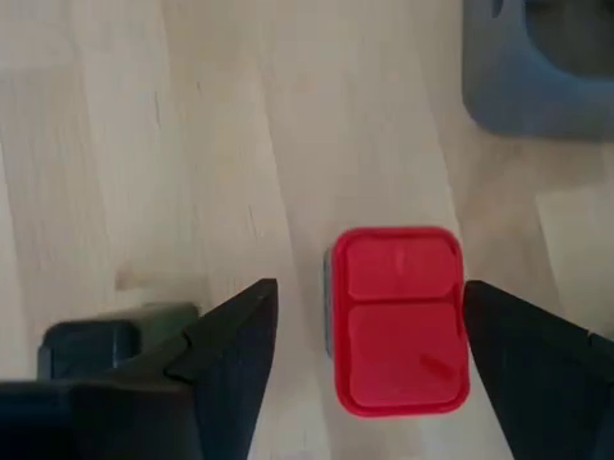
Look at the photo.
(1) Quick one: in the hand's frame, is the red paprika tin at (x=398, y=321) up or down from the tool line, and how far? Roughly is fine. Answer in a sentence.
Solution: The gripper's vertical error to the red paprika tin at (x=398, y=321), expressed in its own frame, is 1 in down.
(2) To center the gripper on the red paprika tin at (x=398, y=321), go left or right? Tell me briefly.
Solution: My answer: right.
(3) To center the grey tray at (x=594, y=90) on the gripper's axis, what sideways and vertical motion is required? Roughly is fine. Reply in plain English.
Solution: 4 in right and 2 in up to line up with the grey tray.
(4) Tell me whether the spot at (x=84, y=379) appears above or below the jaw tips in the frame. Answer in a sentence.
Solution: In the frame, the spot at (x=84, y=379) is below the jaw tips.
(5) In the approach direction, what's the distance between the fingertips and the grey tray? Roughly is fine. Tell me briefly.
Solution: Around 3 in to go.
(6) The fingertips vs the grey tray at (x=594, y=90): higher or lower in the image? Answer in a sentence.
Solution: The fingertips are lower in the image.
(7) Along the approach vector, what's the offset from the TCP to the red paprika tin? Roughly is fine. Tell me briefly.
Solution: Looks like 1 in.
